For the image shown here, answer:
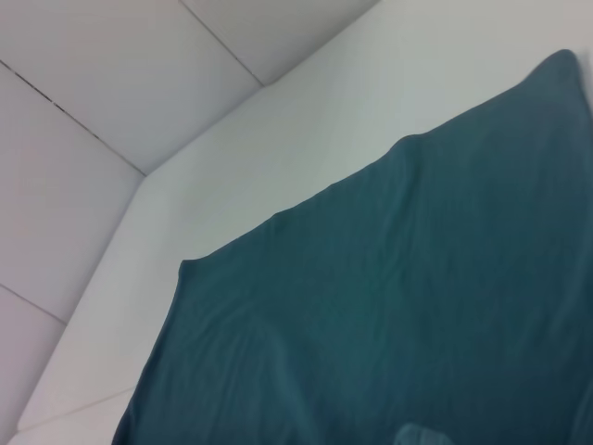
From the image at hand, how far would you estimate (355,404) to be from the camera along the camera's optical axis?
1.308 ft

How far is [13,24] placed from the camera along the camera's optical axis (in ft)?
3.46

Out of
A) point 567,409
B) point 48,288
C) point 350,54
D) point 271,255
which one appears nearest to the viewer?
point 567,409

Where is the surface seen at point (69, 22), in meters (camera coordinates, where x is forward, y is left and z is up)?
(1.030, 0.423, 0.367)

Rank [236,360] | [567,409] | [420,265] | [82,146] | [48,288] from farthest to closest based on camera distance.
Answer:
[82,146] > [48,288] > [236,360] > [420,265] > [567,409]

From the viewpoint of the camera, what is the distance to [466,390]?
34.4cm

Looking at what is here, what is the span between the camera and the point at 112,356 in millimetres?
782

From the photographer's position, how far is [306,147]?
0.75m

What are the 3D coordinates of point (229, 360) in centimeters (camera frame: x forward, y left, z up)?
(55.7, 7.2, -13.4)

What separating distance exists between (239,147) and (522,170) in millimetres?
591

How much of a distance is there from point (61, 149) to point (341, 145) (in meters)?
0.72

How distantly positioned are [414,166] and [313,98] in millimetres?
345

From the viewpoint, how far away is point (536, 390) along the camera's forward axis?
1.022 feet

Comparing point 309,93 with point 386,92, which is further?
point 309,93

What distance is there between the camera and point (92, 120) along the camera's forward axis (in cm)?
119.6

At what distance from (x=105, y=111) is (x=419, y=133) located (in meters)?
0.81

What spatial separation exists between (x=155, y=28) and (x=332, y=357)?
777 mm

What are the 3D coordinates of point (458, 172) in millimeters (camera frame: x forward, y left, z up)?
(479, -133, 44)

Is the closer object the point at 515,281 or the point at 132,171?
the point at 515,281

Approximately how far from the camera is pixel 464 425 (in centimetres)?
33.0

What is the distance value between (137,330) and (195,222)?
186mm

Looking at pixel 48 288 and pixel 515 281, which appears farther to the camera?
pixel 48 288

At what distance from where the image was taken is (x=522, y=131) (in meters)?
0.46
